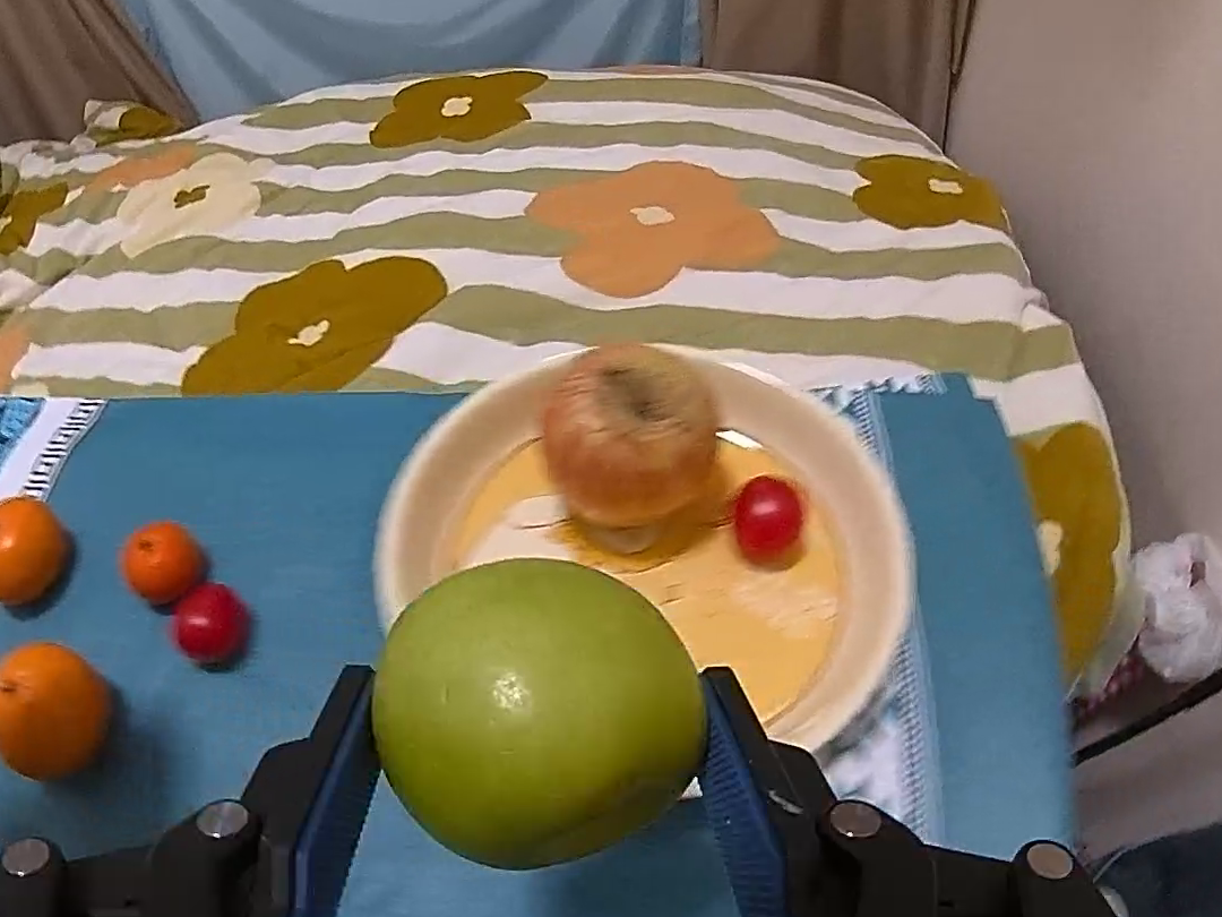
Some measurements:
estimated width of the green apple near (541, 719)	0.050 metres
distance camera to the big orange near (44, 704)	0.219 metres
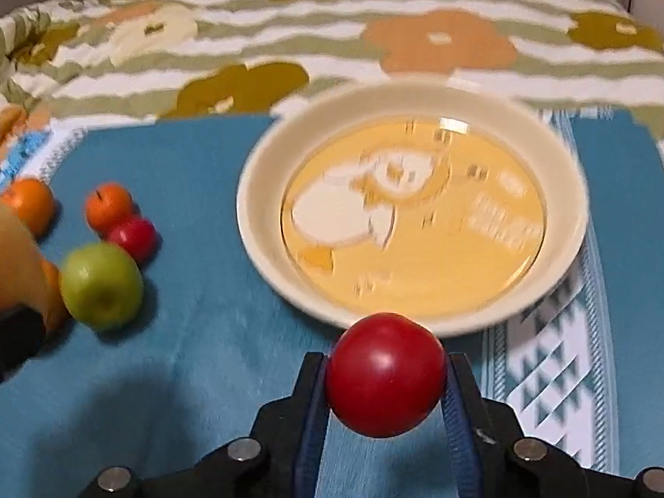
estimated width of the red fruit near (387, 363)	0.029 metres
distance camera to the red fruit near (387, 363)	0.102 metres
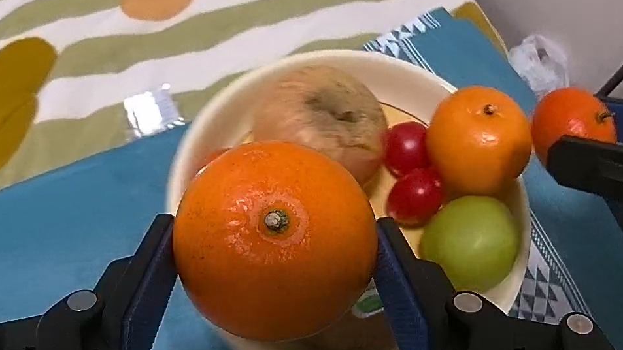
estimated width of the mandarin near (273, 226)	0.052 metres
distance camera to the red fruit near (415, 200)	0.199 metres
